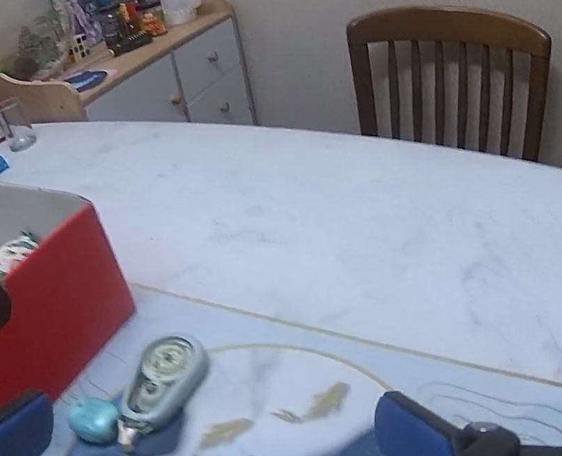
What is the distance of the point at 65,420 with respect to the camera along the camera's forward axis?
329 mm

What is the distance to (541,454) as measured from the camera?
82 mm

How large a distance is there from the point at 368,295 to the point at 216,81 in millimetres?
941

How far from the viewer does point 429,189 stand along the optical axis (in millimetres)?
506

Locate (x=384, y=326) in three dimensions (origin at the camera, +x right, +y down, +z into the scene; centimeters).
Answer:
(7.6, 7.0, 36.9)

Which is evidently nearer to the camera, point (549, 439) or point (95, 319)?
point (549, 439)

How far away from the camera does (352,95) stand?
50.43 inches

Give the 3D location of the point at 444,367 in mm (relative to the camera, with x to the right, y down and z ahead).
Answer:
(112, 91, 332)

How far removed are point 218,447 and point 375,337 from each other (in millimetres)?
135

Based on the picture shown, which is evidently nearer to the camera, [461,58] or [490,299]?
[490,299]

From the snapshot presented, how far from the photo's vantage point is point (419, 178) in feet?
1.719

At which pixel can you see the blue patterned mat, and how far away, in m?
(545, 406), 0.291 m

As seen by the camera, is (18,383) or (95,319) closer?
(18,383)

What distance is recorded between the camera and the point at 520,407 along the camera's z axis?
0.295 meters

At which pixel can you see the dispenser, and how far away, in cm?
(163, 376), 33.9 cm

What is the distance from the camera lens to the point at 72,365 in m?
0.356

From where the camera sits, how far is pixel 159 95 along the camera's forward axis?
3.359 feet

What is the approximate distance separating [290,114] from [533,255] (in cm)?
104.8

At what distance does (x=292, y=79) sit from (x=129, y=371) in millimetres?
1090
